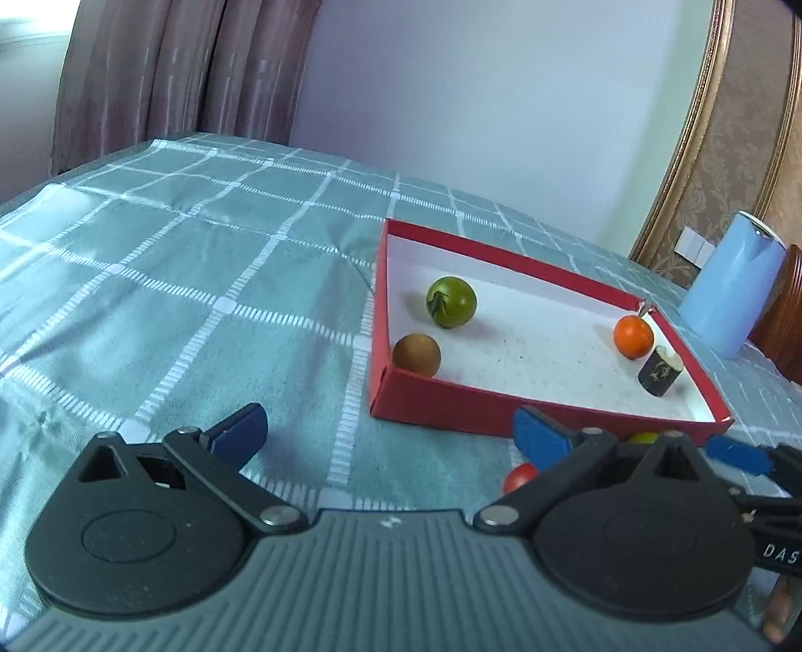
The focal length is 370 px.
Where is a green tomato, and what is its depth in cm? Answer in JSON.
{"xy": [451, 302], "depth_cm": 24.7}
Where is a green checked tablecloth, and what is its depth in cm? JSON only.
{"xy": [176, 281], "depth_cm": 21.9}
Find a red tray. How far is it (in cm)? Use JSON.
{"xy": [451, 404], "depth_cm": 17.2}
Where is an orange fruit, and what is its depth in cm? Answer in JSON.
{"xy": [633, 336], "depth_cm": 30.0}
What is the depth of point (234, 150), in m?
0.512
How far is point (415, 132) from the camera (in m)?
1.114
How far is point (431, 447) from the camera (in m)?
0.176
